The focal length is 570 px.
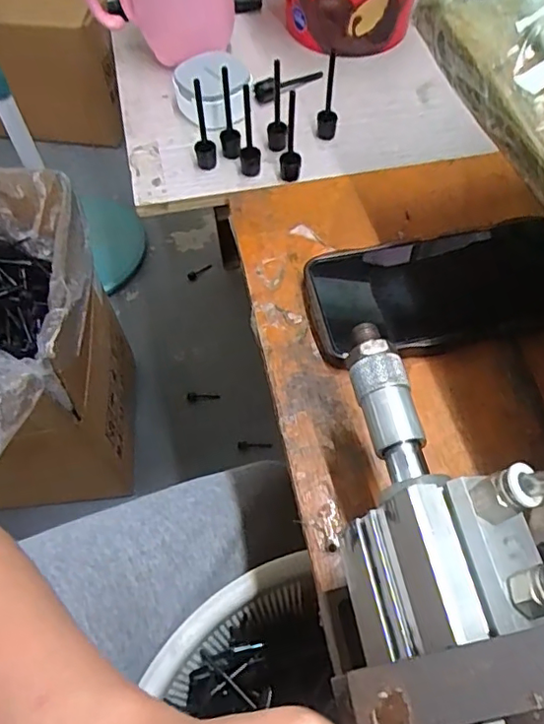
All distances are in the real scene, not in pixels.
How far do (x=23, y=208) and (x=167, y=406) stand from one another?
0.458m

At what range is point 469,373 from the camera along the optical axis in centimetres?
32.2

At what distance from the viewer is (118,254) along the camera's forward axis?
1.295 m

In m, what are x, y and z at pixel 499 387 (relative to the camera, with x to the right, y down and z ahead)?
(0.129, 0.015, 0.318)

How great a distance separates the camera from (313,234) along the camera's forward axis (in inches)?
15.02

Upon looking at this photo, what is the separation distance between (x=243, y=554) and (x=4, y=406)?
32.6 cm

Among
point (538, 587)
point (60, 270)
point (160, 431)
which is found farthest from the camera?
point (160, 431)

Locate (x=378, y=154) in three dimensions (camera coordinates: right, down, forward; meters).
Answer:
(0.081, -0.156, 0.436)

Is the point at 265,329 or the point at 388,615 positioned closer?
the point at 388,615

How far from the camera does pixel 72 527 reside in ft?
1.475

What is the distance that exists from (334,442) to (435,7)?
8.71 inches

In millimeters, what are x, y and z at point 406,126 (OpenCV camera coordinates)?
(105, -181, 447)

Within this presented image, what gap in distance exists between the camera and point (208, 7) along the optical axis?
1.632 feet

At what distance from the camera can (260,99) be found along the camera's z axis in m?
0.465

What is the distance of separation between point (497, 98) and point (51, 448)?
73.9cm

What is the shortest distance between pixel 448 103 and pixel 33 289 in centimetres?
63.6

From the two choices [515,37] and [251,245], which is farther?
[251,245]

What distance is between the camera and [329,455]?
0.299 meters

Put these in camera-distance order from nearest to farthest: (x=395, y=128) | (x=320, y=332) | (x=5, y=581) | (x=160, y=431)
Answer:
(x=5, y=581)
(x=320, y=332)
(x=395, y=128)
(x=160, y=431)

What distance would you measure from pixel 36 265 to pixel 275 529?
59.5 centimetres

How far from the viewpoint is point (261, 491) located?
0.495 metres

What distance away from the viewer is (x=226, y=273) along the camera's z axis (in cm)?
128.0

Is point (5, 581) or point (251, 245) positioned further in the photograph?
point (251, 245)
